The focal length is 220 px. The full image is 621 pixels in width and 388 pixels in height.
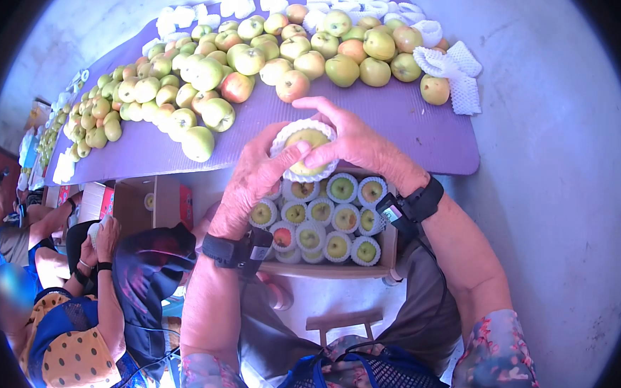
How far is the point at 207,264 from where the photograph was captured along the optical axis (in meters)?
0.227

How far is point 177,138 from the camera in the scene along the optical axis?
33.8 cm

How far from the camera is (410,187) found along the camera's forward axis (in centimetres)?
23.2

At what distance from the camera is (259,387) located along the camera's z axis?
264mm

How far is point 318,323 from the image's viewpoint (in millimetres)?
652

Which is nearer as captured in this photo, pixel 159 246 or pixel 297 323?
pixel 159 246

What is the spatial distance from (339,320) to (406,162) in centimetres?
63.2

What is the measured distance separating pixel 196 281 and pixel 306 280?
533 mm

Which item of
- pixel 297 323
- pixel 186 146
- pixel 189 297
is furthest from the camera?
pixel 297 323

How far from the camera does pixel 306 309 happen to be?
2.229 feet

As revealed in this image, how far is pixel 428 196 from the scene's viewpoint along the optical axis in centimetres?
22.3

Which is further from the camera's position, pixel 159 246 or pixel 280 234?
pixel 280 234

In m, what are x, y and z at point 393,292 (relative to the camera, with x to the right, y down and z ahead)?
(0.293, 0.341, 0.669)

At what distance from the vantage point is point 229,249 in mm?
228

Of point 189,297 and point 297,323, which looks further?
point 297,323

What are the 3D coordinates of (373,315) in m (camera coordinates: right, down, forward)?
(0.220, 0.422, 0.649)

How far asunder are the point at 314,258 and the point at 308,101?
46.5cm

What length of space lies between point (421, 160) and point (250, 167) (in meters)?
0.286

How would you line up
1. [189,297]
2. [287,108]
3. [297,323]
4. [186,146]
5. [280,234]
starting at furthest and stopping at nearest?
[297,323] → [280,234] → [287,108] → [186,146] → [189,297]

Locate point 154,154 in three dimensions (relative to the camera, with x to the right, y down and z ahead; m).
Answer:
(-0.355, -0.096, 0.396)

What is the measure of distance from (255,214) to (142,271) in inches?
13.61

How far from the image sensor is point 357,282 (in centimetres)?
69.5

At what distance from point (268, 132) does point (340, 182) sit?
349 mm
